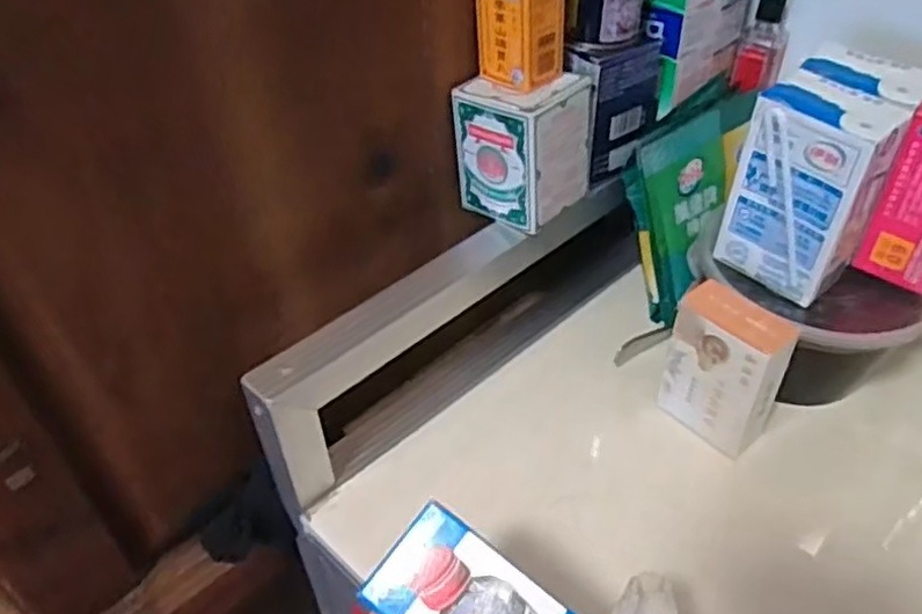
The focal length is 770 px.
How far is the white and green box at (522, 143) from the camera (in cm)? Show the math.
Edge pixels: (529, 93), (529, 234)
Actual size: about 8.3 cm
Apparent size = 234 - 93 = 141 px
Distance = focal length * actual size / apparent size = 770 * 8.3 / 141 = 45.3 cm
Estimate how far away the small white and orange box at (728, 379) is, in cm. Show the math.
Edge pixels: (748, 299), (695, 435)
Actual size: about 8.3 cm
Apparent size = sqrt((748 - 695)^2 + (435 - 299)^2) = 146 px
Distance = focal length * actual size / apparent size = 770 * 8.3 / 146 = 43.8 cm
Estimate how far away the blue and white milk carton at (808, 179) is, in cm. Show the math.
Edge pixels: (860, 56), (762, 286)
Actual size: about 13.5 cm
Apparent size = sqrt((860 - 762)^2 + (286 - 56)^2) = 250 px
Distance = focal length * actual size / apparent size = 770 * 13.5 / 250 = 41.6 cm
